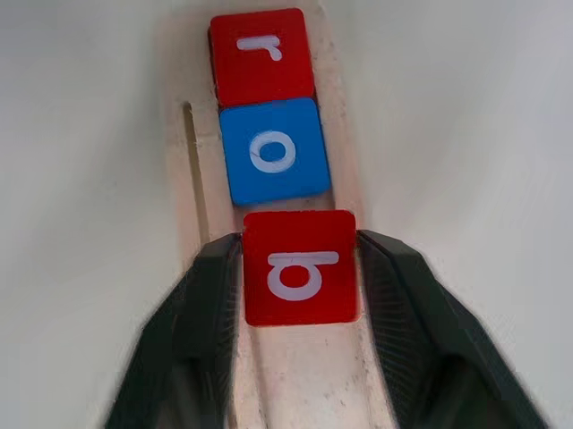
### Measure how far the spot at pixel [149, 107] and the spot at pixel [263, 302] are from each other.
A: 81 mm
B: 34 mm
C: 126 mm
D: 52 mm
A

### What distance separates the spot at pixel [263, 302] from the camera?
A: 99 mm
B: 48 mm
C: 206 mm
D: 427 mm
A

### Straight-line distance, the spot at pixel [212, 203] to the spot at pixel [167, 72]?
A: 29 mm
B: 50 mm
B

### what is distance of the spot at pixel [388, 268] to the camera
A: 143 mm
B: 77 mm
B

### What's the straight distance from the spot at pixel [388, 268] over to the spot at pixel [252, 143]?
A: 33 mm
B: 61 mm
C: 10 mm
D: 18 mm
B

